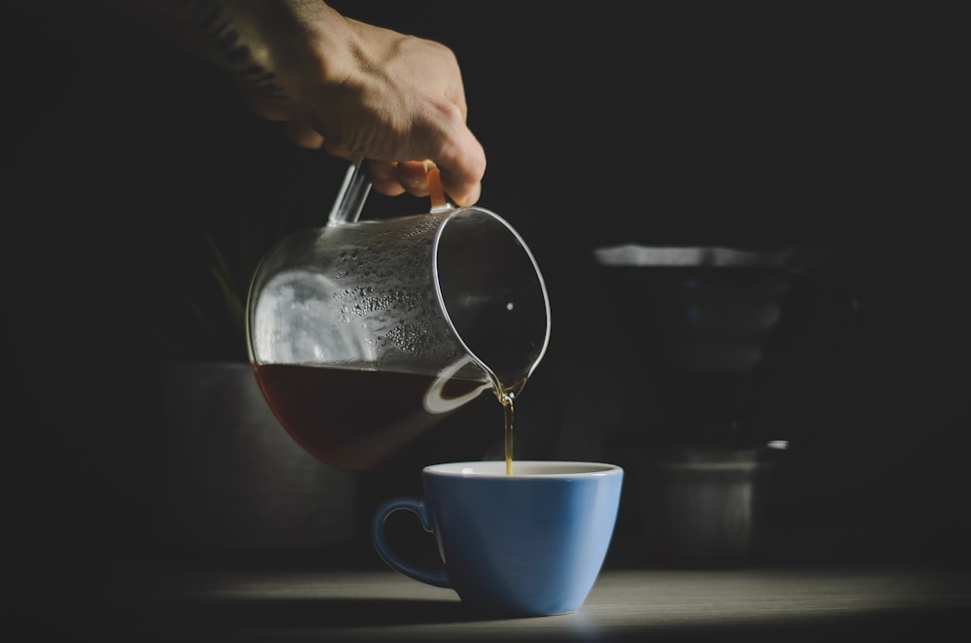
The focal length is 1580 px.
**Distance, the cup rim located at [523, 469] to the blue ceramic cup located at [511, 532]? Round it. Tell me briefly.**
Straight line: 0.08m.

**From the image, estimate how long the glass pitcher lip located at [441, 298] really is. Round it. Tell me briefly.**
My estimate is 0.09m.

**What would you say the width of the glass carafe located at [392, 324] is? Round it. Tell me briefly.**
roughly 0.13m

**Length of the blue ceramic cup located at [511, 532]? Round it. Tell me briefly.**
0.11m or so.

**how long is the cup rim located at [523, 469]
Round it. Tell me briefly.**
Roughly 0.10m.

